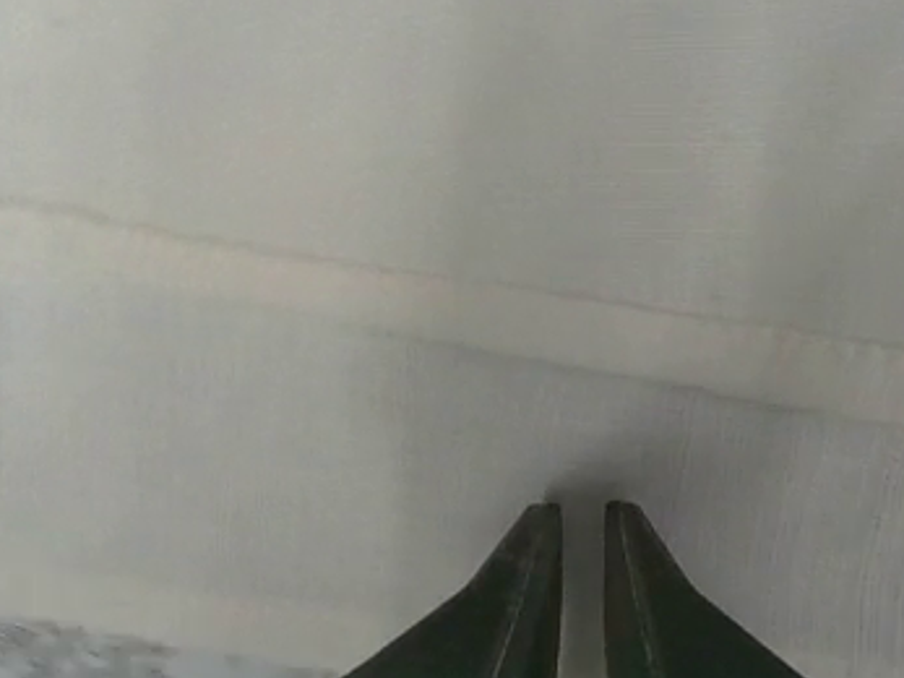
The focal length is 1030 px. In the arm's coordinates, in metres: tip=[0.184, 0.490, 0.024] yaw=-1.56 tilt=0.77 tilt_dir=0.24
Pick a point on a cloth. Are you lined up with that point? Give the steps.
Cloth: pixel (876, 170)
Where the gripper would land if lowered straight down: (584, 524)
Error right in the picture ≈ 0.040 m
Error up in the picture ≈ 0.051 m
Picture right, in the arm's axes = (cos(yaw), sin(yaw)) = (cos(-1.56), sin(-1.56)) = (0.011, -1.000)
Picture up, in the arm's axes = (-sin(yaw), cos(yaw)) = (1.000, 0.011)
Move = error right · picture right + error up · picture up = 0.040 · (0.011, -1.000) + 0.051 · (1.000, 0.011) = (0.051, -0.039) m
Target = tip + move = (0.184, 0.490) + (0.051, -0.039) = (0.235, 0.451) m
Length of the move = √(0.051² + (-0.039)²) = 0.064 m
Lined up (within 0.02 m)? 0.064 ≥ 0.02, so no
